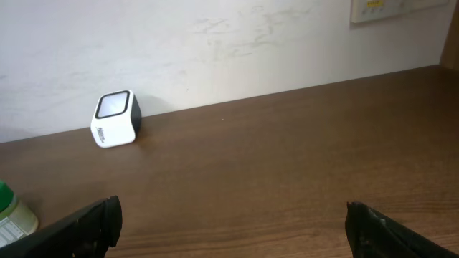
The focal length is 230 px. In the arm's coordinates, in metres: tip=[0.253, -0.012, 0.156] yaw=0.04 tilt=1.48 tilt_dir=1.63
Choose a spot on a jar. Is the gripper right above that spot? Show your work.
Jar: pixel (18, 218)
Going straight down, the gripper lands: below the picture
Gap right in the picture ~ -0.312 m
Gap up in the picture ~ 0.144 m
Picture right, in the arm's axes = (cos(yaw), sin(yaw)) = (cos(0.04), sin(0.04)) = (0.999, 0.040)
Picture up, in the arm's axes = (-sin(yaw), cos(yaw)) = (-0.040, 0.999)
Move = gap right * picture right + gap up * picture up = -0.312 * (0.999, 0.040) + 0.144 * (-0.040, 0.999) = (-0.317, 0.131) m
Goal = tip + move = (0.253, -0.012) + (-0.317, 0.131) = (-0.064, 0.119) m
Distance to move = sqrt((-0.317)**2 + 0.131**2) = 0.343 m
Lined up (within 0.02 m)? 0.343 >= 0.02, so no
